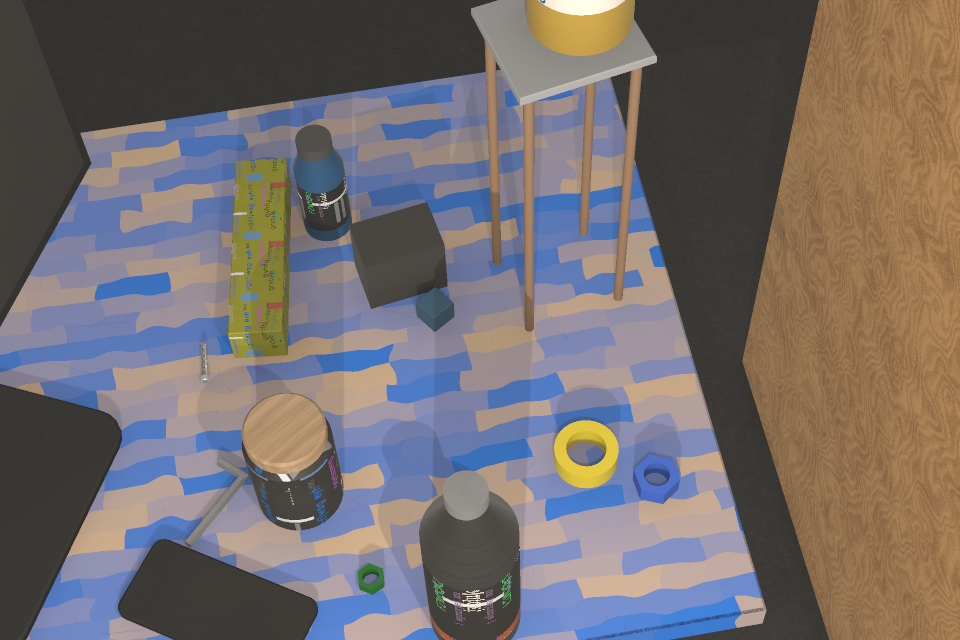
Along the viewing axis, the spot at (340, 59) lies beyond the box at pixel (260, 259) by 3 feet.
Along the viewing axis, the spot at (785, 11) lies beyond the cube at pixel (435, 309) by 4 feet.
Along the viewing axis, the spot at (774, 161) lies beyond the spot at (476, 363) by 3 feet.
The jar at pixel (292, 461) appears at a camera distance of 4 feet.
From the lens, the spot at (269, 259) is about 4 feet away.
